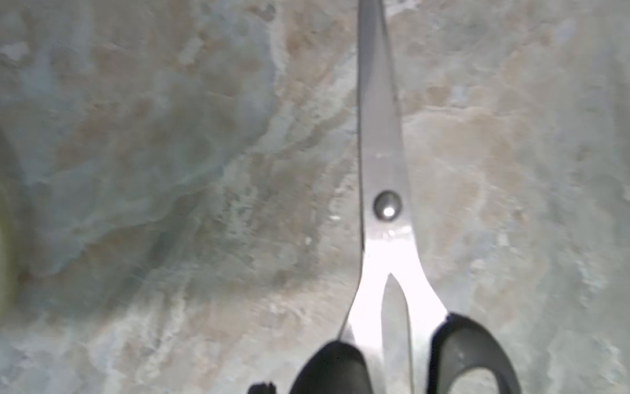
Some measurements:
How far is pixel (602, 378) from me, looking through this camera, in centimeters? ~19.2 cm
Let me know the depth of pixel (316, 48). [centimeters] ~14.5 cm
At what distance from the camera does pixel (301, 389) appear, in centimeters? ~8.7 cm
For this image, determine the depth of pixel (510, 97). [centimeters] ~17.2 cm
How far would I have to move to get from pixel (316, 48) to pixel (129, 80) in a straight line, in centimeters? ~6.7 cm
